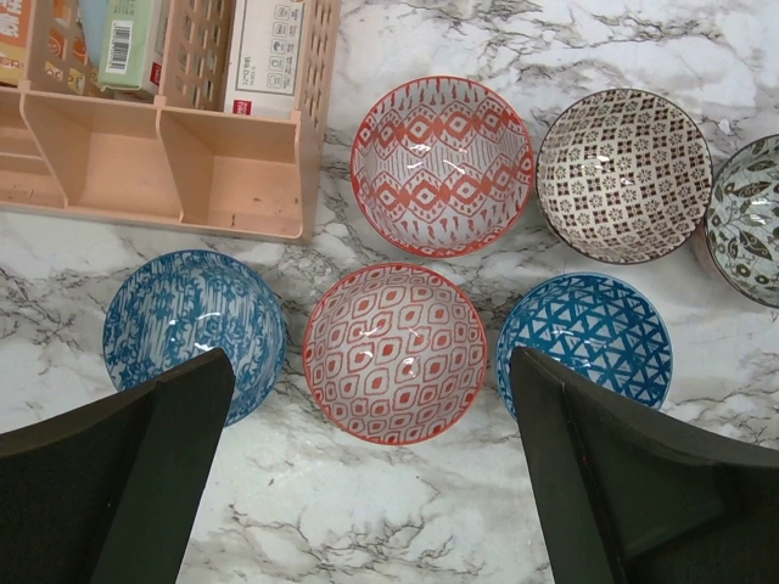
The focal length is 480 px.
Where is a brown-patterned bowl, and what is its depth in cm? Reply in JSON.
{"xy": [623, 175], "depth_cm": 35.3}
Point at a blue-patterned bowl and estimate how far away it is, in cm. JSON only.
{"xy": [190, 303], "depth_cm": 34.7}
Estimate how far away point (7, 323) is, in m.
0.363
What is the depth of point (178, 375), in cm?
11.4
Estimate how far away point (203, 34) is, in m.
0.313
